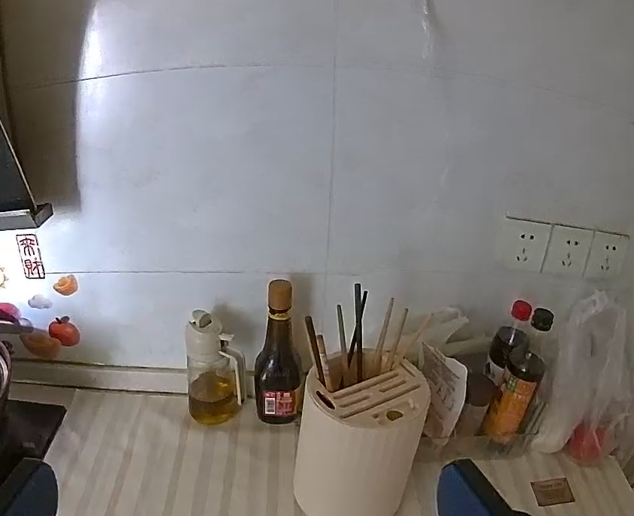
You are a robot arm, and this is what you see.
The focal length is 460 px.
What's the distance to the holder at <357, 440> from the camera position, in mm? 447 mm
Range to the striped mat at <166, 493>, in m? 0.549 m
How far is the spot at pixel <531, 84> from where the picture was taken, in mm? 561 mm
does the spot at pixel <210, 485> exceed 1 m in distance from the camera no
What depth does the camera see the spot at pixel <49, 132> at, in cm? 54.9 cm
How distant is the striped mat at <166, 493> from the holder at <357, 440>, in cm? 30.0 cm
